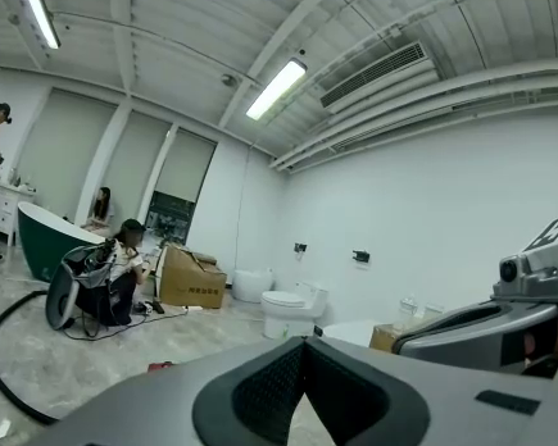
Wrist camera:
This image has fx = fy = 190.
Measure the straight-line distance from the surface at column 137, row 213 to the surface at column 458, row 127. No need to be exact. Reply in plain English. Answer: It's about 4.3 metres.
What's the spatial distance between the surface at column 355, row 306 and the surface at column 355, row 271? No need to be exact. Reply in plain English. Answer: About 0.4 metres apart.
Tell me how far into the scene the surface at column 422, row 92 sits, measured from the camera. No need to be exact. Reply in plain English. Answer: That's 1.3 metres.
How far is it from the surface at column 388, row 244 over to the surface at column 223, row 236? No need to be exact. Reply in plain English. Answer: Somewhere around 2.7 metres.
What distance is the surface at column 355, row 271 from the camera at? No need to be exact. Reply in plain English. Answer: Close to 2.0 metres.
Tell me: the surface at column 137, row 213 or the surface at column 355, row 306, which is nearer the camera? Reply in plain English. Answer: The surface at column 355, row 306 is in front.
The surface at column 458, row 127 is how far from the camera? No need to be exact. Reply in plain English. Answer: Looks like 1.3 metres.
